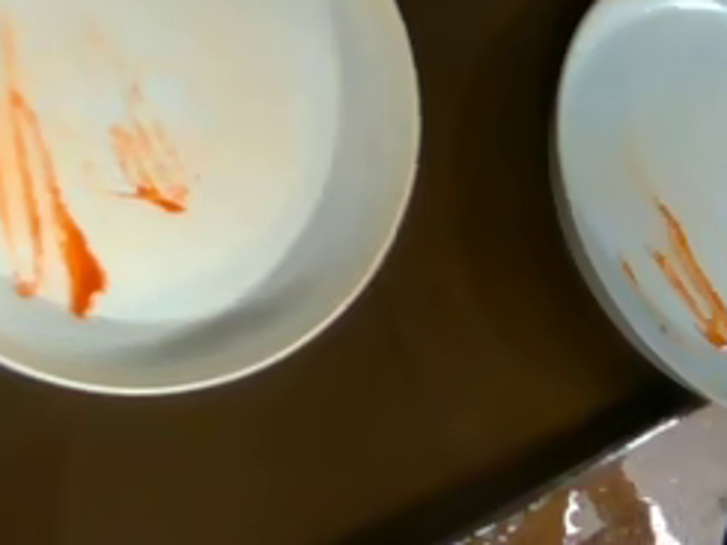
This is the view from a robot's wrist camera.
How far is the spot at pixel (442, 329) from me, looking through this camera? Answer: 342 mm.
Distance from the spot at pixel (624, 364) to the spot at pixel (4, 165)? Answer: 232 mm.
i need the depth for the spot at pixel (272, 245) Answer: 314 mm.
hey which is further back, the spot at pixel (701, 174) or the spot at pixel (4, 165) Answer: The spot at pixel (701, 174).
